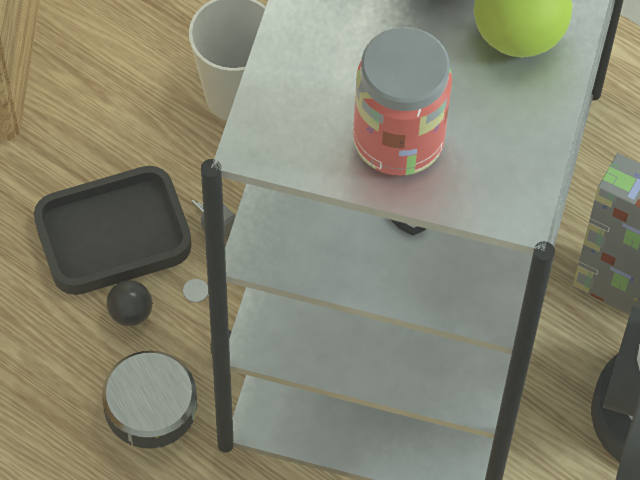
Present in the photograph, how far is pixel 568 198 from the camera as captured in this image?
7.282 feet

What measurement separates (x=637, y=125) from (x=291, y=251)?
57.8 cm

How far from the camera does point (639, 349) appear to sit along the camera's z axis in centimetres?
197.8

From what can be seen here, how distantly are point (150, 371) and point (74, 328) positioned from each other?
0.101 meters

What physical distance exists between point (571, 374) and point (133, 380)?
0.402 metres

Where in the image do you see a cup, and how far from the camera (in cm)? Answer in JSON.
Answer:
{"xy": [224, 46], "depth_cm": 224.1}

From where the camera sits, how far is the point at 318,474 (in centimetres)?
208.4

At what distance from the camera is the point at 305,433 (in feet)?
6.861

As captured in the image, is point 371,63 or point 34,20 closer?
point 371,63

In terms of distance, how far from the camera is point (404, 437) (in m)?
2.091

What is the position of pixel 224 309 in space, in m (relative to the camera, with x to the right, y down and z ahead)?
(-0.076, 0.055, 1.835)

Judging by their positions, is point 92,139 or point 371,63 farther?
point 92,139

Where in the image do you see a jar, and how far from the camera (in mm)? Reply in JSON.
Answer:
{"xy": [402, 101], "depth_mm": 1552}

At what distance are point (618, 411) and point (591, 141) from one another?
32.8 centimetres

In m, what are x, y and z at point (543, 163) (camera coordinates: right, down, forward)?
(0.159, -0.054, 1.649)

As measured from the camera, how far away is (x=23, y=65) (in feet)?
7.333

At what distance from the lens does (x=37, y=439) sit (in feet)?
6.875

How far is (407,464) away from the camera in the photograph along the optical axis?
2079 millimetres
